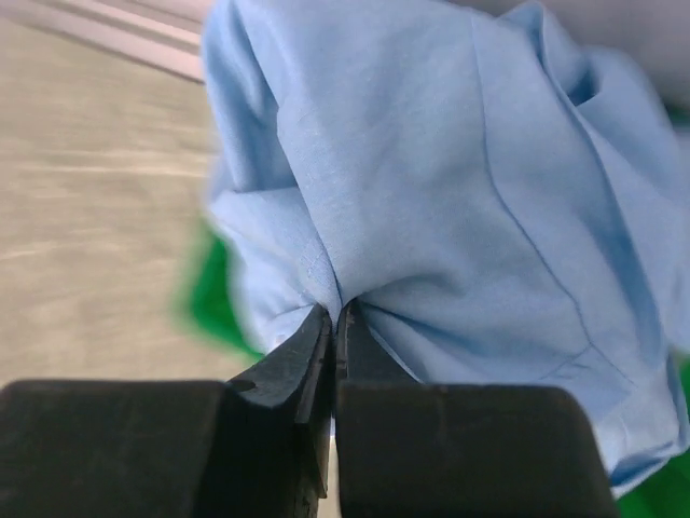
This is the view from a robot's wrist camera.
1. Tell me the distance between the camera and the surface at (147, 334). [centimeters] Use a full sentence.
The camera's distance to the surface at (147, 334) comes out to 37.7 cm.
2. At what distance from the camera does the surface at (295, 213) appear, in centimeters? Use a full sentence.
In this image, the depth of the surface at (295, 213) is roughly 14.8 cm.
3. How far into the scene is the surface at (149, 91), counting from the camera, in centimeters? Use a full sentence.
The camera depth at the surface at (149, 91) is 37.2 cm.
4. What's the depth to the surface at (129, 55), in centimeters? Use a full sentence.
Measured from the camera, the surface at (129, 55) is 37.6 cm away.
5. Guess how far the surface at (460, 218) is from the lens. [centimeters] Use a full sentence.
Looking through the camera, the surface at (460, 218) is about 14.8 cm away.
